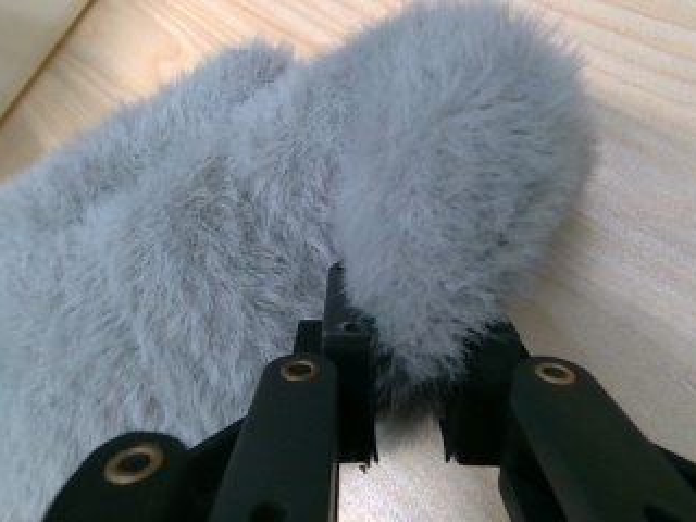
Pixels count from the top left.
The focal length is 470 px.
Checking: how far is point (x=383, y=255) from my camera right now? Measure in m. Leave out the unit.
Answer:
0.086
Compare the depth of point (x=520, y=355) and point (x=235, y=492). Which is farther?
Answer:
point (x=520, y=355)
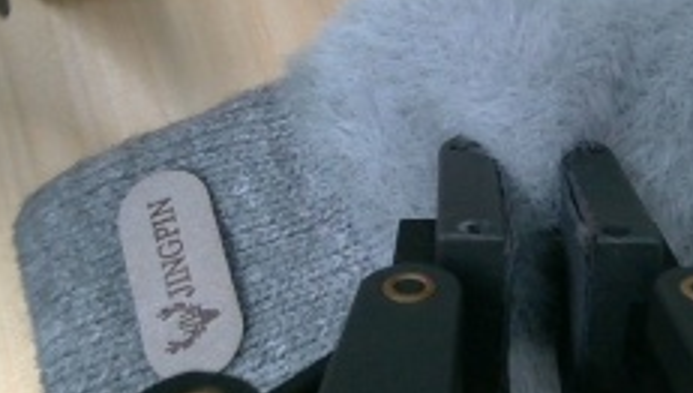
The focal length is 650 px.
Checking: how far is point (x=427, y=283) from my camera right now? Measure in m. Leave out the unit.
Answer:
0.068
Compare the depth of point (x=16, y=148) and point (x=382, y=169). Which is farther?
Answer:
point (x=16, y=148)
